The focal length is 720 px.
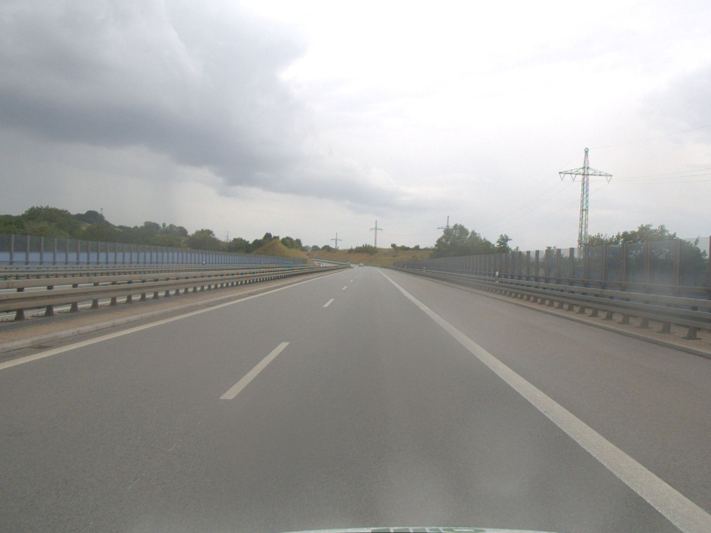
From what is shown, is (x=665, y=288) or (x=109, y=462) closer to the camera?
(x=109, y=462)

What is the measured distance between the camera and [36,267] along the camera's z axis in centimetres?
4549

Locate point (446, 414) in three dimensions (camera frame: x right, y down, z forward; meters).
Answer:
(0.95, 1.46, 7.40)

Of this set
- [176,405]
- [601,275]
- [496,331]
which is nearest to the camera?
[176,405]

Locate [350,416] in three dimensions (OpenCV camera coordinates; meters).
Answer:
(-0.05, 1.46, 7.34)

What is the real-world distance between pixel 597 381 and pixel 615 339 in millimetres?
6152

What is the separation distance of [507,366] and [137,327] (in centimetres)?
949

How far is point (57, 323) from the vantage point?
1555cm

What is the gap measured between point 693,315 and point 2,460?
13132 mm

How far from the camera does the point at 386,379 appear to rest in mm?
9603

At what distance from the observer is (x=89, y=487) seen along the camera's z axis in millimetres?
5052

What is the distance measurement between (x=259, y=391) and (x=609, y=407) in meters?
4.06

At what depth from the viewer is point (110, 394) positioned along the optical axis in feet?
27.8

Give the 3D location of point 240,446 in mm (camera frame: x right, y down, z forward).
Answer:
(-961, 1443, 6092)

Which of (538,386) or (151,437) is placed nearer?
(151,437)

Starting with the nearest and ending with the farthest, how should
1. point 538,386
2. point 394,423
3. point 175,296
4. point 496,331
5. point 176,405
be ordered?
point 394,423
point 176,405
point 538,386
point 496,331
point 175,296

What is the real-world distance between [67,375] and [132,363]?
50.7 inches

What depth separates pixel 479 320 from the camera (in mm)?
20191

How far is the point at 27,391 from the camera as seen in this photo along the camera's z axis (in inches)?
340

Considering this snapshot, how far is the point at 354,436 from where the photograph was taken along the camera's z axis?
644 centimetres

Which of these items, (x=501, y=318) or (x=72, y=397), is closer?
(x=72, y=397)

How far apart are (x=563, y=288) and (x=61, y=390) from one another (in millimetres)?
20034

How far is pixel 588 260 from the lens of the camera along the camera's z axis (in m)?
26.4
